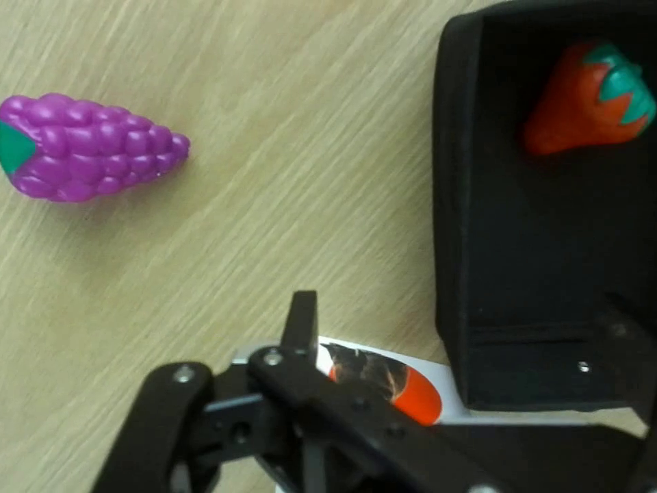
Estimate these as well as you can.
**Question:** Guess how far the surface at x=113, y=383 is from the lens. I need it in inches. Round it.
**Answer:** The camera is 12 inches from the surface at x=113, y=383.

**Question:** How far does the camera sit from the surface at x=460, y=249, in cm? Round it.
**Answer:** Roughly 20 centimetres.

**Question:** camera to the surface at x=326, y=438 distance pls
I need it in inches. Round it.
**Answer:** About 4 inches from the camera.

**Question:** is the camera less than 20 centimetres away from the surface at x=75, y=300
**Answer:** No.

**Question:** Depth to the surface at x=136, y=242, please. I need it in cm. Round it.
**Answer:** Maybe 27 centimetres.

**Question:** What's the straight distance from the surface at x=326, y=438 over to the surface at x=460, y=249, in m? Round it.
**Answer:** About 0.12 metres apart.

